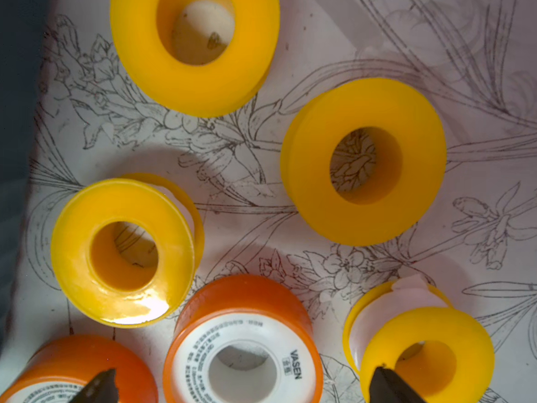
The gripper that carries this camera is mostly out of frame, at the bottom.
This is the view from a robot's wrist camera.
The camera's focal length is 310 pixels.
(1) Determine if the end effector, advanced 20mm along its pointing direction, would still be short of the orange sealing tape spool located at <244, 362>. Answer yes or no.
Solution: Yes.
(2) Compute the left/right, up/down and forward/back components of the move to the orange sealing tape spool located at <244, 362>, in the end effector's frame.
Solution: Left: 1mm / down: 38mm / forward: 41mm.
